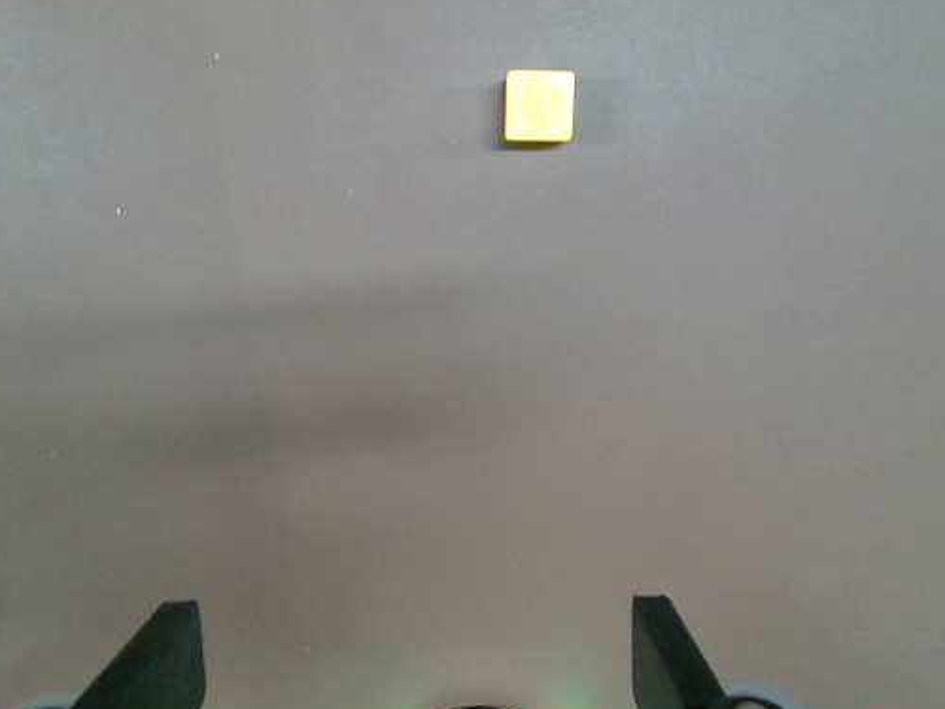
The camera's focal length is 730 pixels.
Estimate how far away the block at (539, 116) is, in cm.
52.6
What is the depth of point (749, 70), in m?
0.569
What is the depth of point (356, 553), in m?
0.680
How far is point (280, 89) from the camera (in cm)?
58.6
